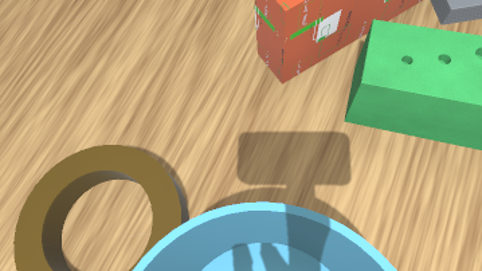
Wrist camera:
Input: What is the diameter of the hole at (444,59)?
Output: 0.7 cm.
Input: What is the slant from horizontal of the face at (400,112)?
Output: 90°.
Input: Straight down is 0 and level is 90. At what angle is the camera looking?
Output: 23°.
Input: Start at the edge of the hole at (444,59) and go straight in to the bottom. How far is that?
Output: 0.6 cm.
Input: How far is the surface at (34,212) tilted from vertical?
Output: 90°.
